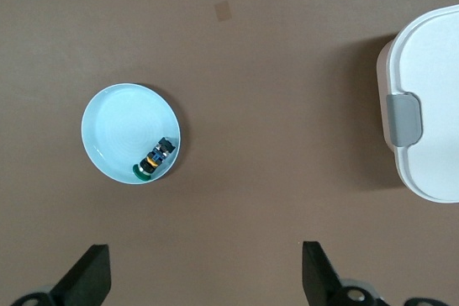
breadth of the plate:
18.5 cm
